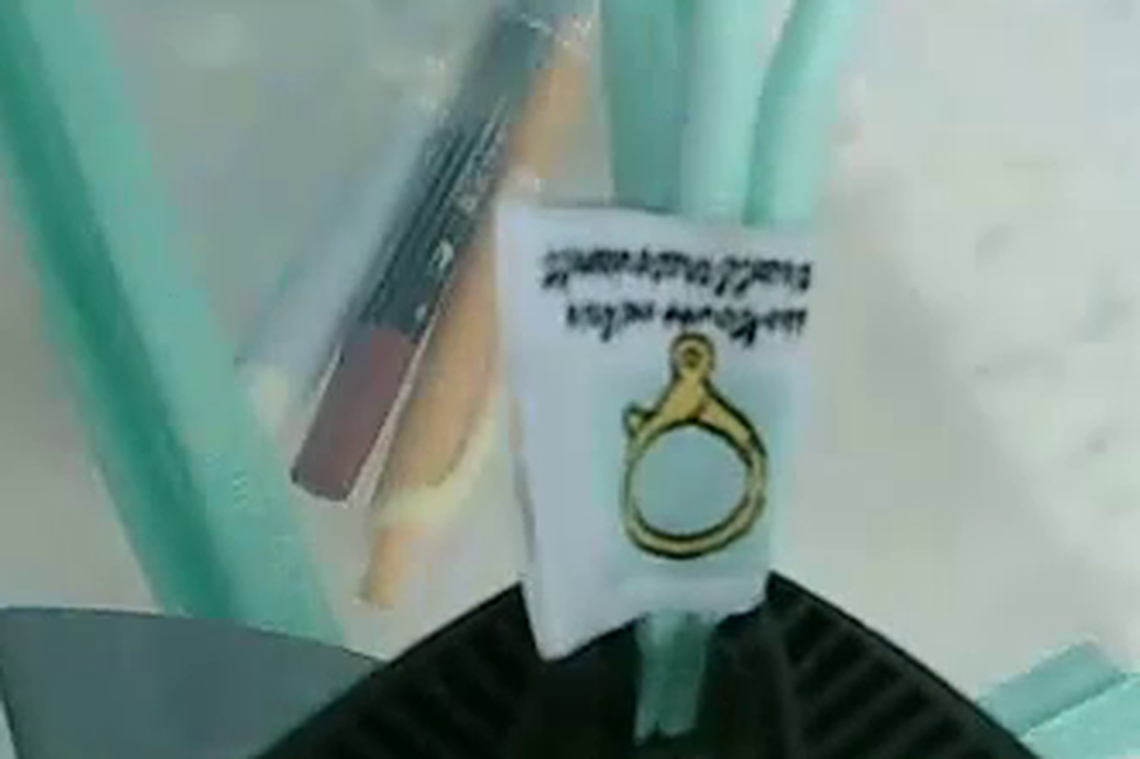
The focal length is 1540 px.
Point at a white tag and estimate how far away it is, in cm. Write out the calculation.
Position in the image: (650, 327)
Endpoints: (516, 429), (794, 429)
Apparent size = 794 - 516 = 278 px
Physical size: about 2.2 cm
Distance from the camera = focal length * physical size / apparent size = 1540 * 2.2 / 278 = 12.2 cm
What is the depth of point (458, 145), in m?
0.30
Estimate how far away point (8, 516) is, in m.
0.30
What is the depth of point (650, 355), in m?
0.12
